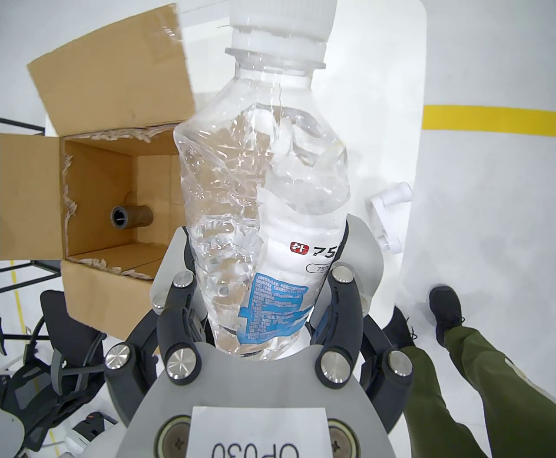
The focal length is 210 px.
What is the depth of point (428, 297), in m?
0.871
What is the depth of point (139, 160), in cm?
49.0
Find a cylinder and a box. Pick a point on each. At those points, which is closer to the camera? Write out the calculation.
Cylinder: pixel (131, 215), depth ≈ 43.3 cm
Box: pixel (100, 82), depth ≈ 26.6 cm
Depths: 26.6 < 43.3
Closer to the camera: box
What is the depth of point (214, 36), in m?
0.408
